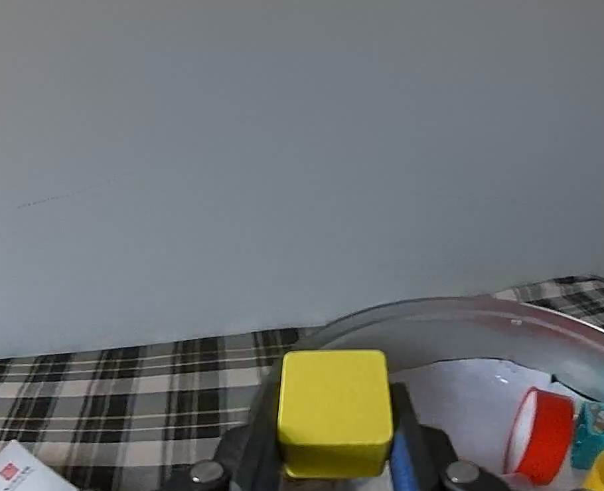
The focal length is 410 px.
In this image, the depth of the spot at (91, 407) is roughly 25.6 cm.
The camera is separated from the spot at (67, 175) by 27.7 cm.
Depth-wise, the spot at (179, 89) exceeds the spot at (395, 395) by 17.5 cm.
The depth of the spot at (273, 232) is 32.7 cm.
The picture puts the spot at (131, 151) at a depth of 28.3 cm.
From the viewpoint of this photo, the spot at (353, 70) is 29.4 cm away.
